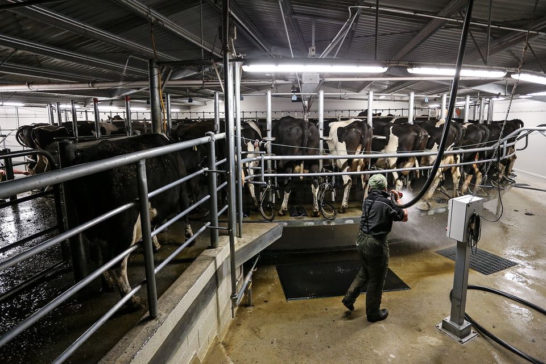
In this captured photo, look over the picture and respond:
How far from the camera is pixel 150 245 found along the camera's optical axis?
2037 mm

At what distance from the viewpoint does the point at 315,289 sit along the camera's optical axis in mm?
4512

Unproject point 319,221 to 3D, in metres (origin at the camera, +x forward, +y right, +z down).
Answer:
(5.31, 0.80, 0.67)

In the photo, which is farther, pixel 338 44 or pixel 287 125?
pixel 338 44

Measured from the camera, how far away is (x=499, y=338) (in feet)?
10.9

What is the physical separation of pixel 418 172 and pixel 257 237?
218 inches

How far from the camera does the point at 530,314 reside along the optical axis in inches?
151

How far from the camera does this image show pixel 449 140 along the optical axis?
23.9 feet

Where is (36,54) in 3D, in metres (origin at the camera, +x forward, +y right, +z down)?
(6.61, -5.01, -2.70)

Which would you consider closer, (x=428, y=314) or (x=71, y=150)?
(x=71, y=150)

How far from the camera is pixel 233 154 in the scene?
3.31 metres

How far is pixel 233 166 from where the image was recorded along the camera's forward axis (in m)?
3.28

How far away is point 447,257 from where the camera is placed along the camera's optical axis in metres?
5.69

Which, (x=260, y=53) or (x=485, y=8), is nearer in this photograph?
(x=485, y=8)

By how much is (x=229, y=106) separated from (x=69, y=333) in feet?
7.28

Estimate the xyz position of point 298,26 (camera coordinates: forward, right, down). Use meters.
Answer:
(8.04, 0.65, -4.00)

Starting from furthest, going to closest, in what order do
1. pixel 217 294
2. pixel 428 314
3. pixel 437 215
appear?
pixel 437 215, pixel 428 314, pixel 217 294

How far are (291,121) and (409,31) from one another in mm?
3361

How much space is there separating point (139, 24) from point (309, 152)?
4188mm

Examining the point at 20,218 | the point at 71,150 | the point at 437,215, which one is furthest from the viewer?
the point at 437,215

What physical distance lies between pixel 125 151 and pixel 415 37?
6843 millimetres

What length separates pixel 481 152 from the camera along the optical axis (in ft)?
29.7

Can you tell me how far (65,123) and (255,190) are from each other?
7.22 m
